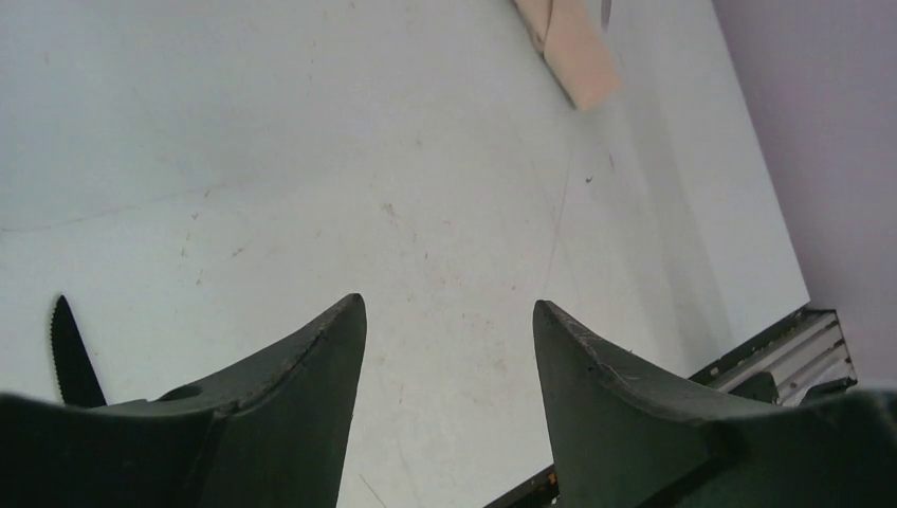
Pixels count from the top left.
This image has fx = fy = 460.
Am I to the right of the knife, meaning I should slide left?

yes

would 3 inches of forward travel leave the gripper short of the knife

no

